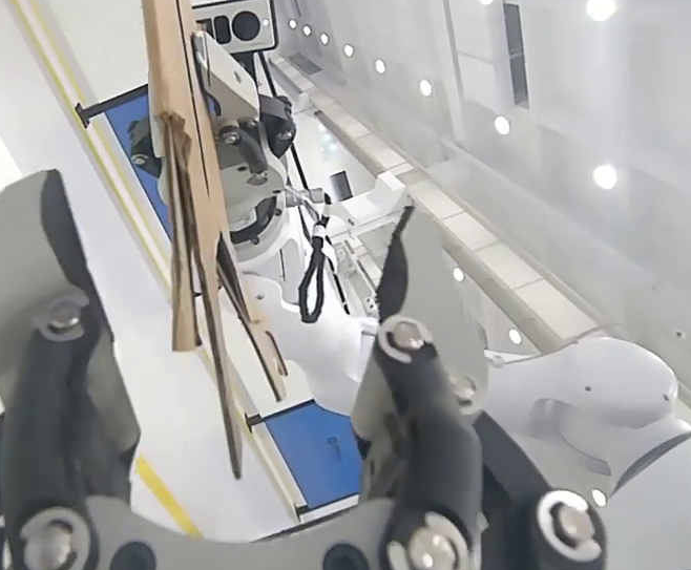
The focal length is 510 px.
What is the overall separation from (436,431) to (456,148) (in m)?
6.886

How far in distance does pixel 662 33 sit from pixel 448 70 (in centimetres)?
253.7

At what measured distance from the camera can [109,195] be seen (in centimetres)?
285.3

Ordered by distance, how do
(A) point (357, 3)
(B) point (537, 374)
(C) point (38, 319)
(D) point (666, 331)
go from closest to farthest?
(C) point (38, 319) → (B) point (537, 374) → (D) point (666, 331) → (A) point (357, 3)

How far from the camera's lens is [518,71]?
211.89 inches

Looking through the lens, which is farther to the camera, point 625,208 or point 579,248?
point 579,248

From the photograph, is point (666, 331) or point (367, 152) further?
point (367, 152)

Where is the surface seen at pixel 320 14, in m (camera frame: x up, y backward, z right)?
(4.144, -7.323, -0.317)

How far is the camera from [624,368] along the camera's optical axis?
0.606 m

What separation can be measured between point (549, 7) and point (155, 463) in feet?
15.637

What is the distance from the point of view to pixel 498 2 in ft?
16.523

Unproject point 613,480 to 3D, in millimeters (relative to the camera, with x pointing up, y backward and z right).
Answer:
(-199, -596, 274)

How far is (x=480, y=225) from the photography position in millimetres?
6467

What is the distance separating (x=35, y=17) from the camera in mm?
2352

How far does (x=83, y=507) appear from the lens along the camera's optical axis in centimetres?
6.3

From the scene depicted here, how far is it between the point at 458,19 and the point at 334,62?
265.2cm

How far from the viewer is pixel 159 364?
2.731 m

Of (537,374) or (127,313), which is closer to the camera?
(537,374)

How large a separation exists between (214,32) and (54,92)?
109.04 inches

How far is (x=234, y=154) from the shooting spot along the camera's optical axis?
246 mm

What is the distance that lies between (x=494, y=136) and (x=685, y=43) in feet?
7.825

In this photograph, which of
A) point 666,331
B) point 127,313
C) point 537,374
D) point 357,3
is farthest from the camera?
point 357,3

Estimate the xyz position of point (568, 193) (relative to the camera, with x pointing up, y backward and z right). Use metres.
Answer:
(0.920, -5.369, 2.199)
